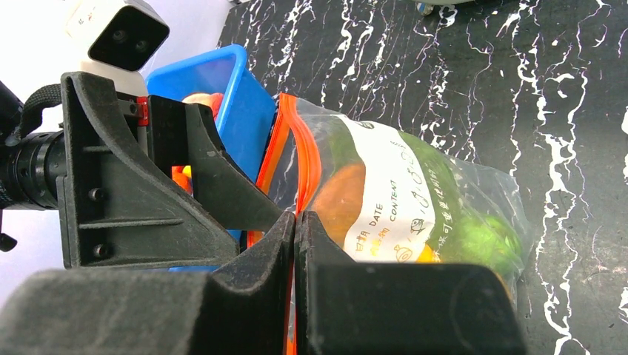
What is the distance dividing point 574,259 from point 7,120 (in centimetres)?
44.9

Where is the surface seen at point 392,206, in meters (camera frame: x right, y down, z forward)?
(0.042, 0.014, 0.174)

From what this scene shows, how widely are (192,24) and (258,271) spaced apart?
2.780 feet

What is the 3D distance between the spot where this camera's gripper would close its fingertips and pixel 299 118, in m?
0.07

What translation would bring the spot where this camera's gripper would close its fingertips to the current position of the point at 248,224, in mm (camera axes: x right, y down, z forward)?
(-40, 15, 88)

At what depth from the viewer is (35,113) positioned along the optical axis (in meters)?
0.21

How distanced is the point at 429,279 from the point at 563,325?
1.130 ft

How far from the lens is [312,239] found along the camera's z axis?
0.347 feet

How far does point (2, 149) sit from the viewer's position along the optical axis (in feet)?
0.65

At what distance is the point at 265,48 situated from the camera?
0.68 metres

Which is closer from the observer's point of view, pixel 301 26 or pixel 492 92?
pixel 492 92

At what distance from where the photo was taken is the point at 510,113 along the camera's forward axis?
363 millimetres

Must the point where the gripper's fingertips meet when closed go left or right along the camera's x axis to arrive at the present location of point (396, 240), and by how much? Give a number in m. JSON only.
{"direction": "right", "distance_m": 0.054}

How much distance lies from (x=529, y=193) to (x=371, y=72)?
0.923 ft

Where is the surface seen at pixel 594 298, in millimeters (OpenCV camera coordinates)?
(243, 102, 276)

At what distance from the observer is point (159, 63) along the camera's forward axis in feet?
2.35

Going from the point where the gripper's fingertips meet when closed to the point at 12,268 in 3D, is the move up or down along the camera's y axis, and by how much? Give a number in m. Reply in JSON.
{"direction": "down", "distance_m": 0.134}

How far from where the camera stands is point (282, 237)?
110mm

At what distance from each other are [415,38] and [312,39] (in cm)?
20.9

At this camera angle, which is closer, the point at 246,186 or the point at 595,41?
the point at 246,186

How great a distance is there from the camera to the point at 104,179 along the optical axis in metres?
0.17

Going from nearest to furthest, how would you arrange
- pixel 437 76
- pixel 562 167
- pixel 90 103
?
pixel 90 103, pixel 562 167, pixel 437 76

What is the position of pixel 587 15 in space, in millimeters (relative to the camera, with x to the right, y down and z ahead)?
(302, -182, 351)

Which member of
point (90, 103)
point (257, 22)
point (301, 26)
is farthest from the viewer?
point (257, 22)

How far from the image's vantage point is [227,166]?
241mm

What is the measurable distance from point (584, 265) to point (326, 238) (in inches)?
11.94
